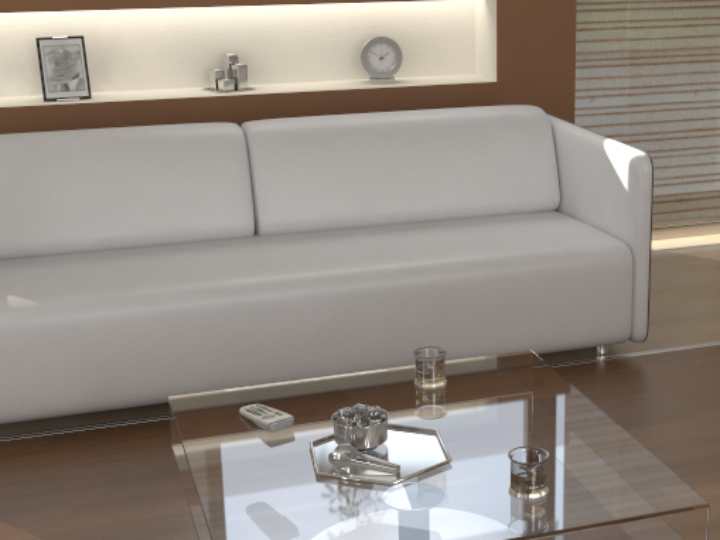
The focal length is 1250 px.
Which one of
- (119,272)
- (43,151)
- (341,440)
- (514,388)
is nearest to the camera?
(341,440)

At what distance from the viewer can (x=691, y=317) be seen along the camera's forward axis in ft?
14.0

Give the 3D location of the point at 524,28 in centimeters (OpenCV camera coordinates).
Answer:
(63, -92, 475)

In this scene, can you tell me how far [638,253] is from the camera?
3786 mm

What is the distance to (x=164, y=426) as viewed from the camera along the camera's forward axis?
140 inches

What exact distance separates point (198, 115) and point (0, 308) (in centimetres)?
138

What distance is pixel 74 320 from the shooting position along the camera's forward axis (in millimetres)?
3405

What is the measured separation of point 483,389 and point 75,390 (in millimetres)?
1176

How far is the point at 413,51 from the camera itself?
493cm

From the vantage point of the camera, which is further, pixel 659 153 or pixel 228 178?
pixel 659 153

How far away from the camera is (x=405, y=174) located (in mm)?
4149

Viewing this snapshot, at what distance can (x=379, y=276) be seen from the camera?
3.60 m

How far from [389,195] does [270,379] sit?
0.85 metres

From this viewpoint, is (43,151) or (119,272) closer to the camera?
(119,272)

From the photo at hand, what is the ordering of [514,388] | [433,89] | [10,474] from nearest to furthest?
[514,388], [10,474], [433,89]

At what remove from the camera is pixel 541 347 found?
3.78 meters

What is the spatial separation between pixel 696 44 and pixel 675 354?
5.49 feet

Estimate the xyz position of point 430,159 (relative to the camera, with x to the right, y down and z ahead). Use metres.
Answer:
(0.24, -0.37, 4.18)

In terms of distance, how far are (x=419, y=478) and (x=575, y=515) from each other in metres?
0.33

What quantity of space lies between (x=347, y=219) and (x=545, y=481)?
1.87 m

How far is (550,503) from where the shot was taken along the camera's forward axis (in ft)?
7.68

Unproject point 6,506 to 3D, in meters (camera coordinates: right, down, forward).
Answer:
(-0.84, 0.57, 3.12)

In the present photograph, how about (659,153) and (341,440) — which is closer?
(341,440)
